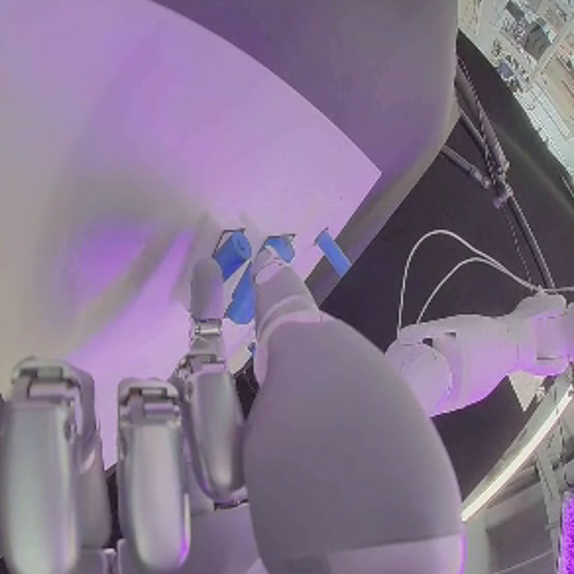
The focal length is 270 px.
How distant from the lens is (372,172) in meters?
0.303

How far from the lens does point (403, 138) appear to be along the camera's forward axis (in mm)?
314

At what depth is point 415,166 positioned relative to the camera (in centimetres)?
49.0

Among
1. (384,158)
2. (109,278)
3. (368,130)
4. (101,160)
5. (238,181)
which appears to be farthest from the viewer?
(384,158)

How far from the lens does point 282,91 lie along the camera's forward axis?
0.117m

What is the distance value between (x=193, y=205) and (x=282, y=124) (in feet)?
0.184

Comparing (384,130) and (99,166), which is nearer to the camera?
(99,166)

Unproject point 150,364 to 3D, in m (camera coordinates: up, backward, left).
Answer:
(-0.046, -0.186, 0.106)

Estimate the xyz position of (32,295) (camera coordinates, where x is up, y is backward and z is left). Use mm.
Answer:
(2, -71, 93)

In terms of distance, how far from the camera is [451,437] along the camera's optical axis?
0.968m

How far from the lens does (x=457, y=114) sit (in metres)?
0.537

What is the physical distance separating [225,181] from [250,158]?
0.016 metres

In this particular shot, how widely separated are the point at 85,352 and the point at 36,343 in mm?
34

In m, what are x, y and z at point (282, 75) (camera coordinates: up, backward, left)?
(0.077, -0.111, 0.000)

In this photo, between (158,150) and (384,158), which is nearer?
(158,150)

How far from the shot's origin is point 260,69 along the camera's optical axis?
0.100m

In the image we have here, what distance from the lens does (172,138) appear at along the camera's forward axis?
0.089m

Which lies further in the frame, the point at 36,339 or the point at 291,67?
the point at 291,67

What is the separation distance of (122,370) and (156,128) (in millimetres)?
136

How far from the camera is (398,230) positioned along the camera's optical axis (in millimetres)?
727

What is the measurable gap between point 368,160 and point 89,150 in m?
0.257

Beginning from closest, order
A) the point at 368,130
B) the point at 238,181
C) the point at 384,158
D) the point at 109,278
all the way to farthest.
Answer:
the point at 109,278 → the point at 238,181 → the point at 368,130 → the point at 384,158

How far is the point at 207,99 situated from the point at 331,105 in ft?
0.302
